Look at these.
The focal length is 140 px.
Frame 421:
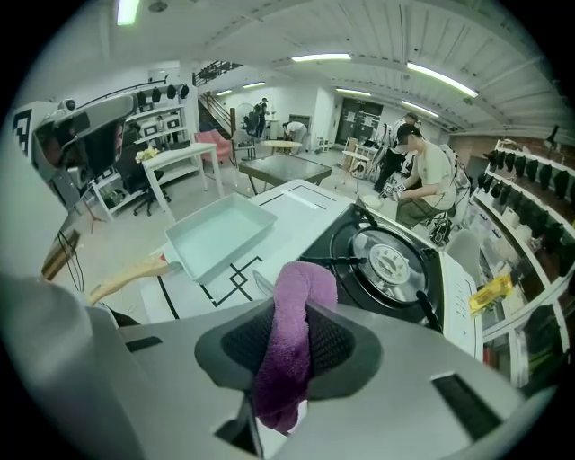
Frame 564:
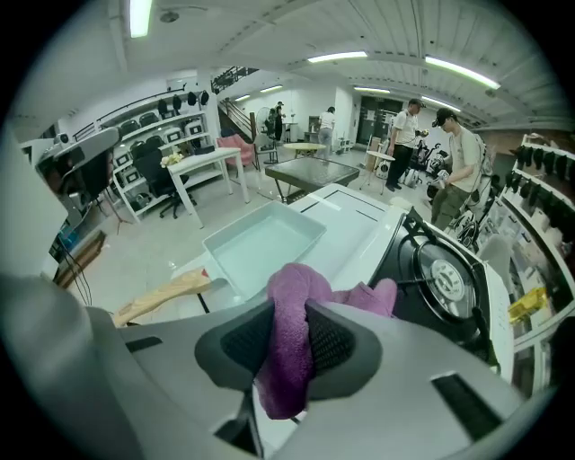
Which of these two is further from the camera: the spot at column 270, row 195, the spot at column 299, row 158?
The spot at column 270, row 195.
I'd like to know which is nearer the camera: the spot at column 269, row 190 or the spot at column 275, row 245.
The spot at column 275, row 245, I think.
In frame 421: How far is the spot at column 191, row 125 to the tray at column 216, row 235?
About 3.60 m.
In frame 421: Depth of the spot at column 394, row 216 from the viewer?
It's about 2.08 m away.
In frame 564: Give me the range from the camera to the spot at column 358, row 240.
0.30 m, roughly.
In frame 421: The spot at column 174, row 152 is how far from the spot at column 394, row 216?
Best guess: 3.42 m.
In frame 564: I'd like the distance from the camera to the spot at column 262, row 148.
Approximately 2.86 m.
